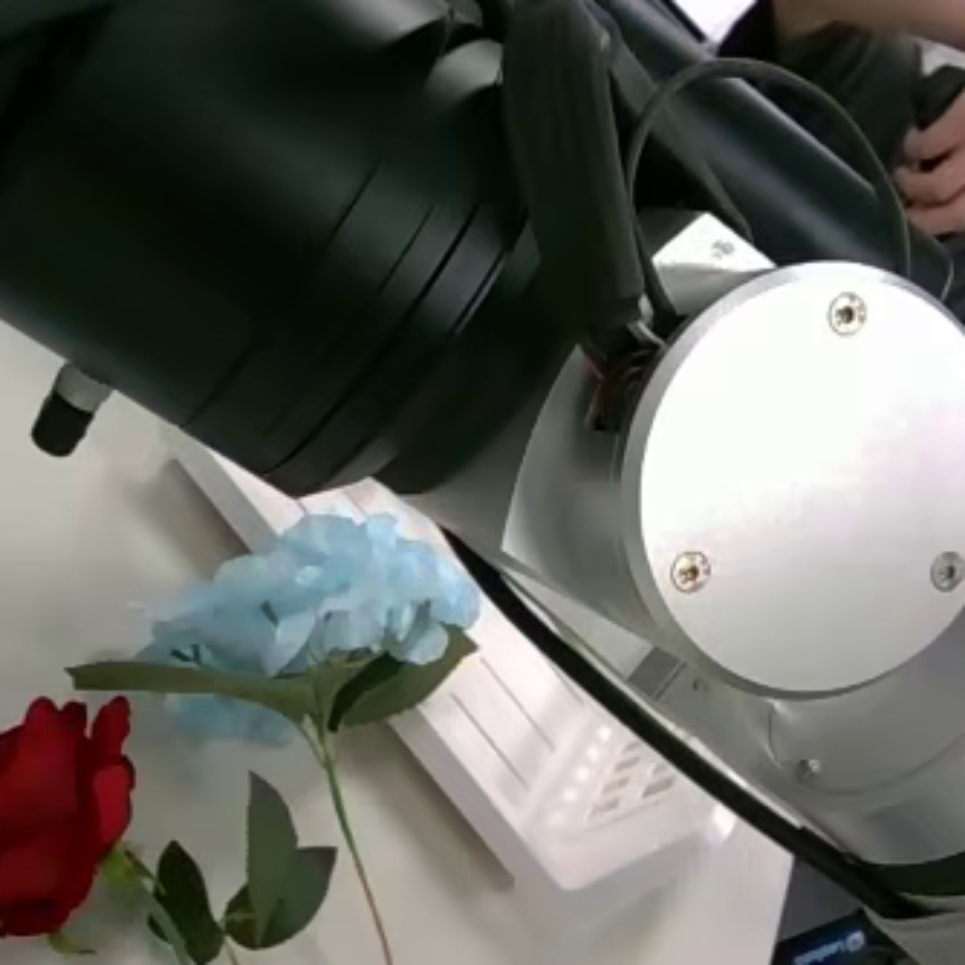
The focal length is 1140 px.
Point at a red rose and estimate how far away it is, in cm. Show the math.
Location: (36, 813)
Edges: (40, 700), (40, 934)
Span in the image = 934 − 700 = 234 px
True span ≈ 8.4 cm
Distance = focal length × true span ÷ span in the image = 1140 × 8.4 ÷ 234 = 40.9 cm
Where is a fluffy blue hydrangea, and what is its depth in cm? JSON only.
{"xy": [322, 587], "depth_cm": 48.3}
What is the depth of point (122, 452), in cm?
61.9
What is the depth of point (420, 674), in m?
0.556
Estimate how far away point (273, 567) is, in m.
0.485
